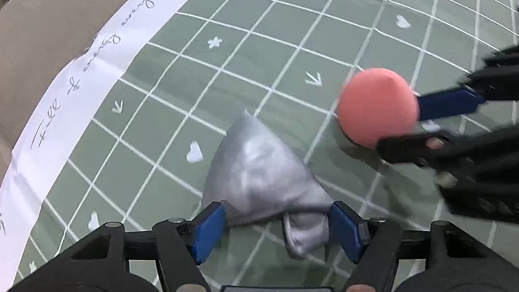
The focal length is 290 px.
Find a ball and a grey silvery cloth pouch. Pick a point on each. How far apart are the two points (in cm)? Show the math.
Ball: at (378, 105), depth: about 14.8 cm
Grey silvery cloth pouch: at (256, 173), depth: about 16.2 cm
Offset across the image: about 7.6 cm
Depth offset = 16.2 - 14.8 = 1.4 cm
Straight-line distance = sqrt(offset across the image^2 + depth offset^2) = sqrt(7.6^2 + 1.4^2) = 7.7 cm
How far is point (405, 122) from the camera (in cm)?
14.6
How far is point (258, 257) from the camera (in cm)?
16.6
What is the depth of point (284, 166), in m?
0.163
